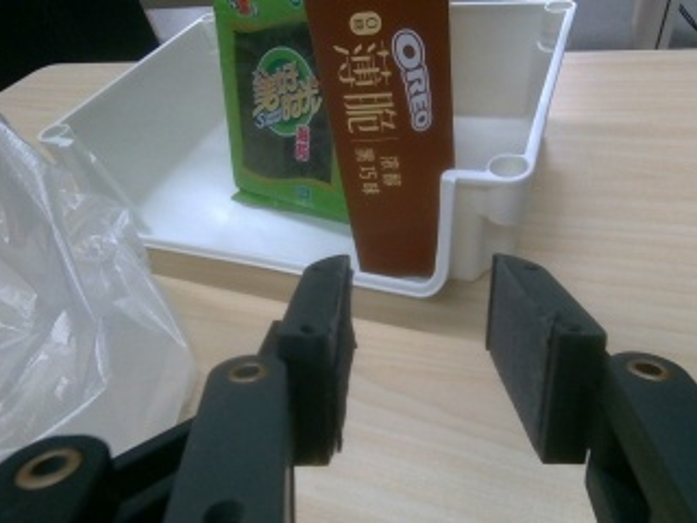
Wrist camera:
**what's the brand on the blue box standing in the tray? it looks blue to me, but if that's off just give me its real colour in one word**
brown

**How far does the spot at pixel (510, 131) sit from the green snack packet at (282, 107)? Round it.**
around 0.17 meters

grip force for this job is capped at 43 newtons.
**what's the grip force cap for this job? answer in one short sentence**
the grip force is capped at 43 newtons.

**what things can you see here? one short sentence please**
there's a white tray holding a green snack packet and a brown oreo box, plus a clear plastic bag, a wooden-looking table and black gripper fingers.

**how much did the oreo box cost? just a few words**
can't tell from the photo

